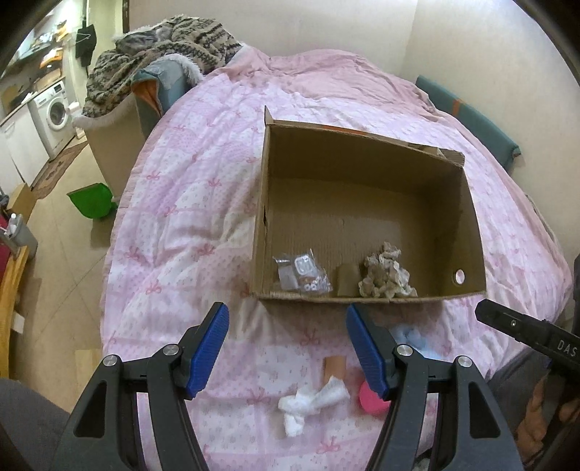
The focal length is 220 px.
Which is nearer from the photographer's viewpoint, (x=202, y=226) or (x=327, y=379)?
(x=327, y=379)

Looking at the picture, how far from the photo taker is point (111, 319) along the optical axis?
0.219 m

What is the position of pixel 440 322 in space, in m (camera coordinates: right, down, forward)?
(0.220, 0.110, 0.253)

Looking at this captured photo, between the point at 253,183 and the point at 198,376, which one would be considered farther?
the point at 253,183

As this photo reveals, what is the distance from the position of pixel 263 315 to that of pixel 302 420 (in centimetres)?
12.9

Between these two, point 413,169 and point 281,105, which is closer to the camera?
point 413,169

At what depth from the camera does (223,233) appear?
0.312 meters

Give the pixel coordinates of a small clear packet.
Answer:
[302,273]

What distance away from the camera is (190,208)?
313mm

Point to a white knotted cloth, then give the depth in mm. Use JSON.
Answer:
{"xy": [311, 400], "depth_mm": 182}

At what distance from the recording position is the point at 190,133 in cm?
37.2

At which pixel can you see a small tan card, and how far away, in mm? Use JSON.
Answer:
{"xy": [335, 366], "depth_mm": 219}

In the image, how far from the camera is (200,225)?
30.6cm

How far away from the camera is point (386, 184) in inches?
12.48

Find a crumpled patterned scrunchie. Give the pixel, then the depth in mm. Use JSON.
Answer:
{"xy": [386, 277], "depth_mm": 256}

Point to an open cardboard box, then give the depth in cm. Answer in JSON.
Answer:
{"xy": [471, 225], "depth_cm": 22.8}

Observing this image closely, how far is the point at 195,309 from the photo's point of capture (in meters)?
0.240

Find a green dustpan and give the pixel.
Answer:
(92, 204)

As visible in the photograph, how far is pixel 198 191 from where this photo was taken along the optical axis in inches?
13.10

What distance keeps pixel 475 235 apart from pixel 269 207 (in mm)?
293

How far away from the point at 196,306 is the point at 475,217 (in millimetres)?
378

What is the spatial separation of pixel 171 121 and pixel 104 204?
0.768m

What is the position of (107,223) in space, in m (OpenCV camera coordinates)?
(-0.911, -0.115, 0.855)
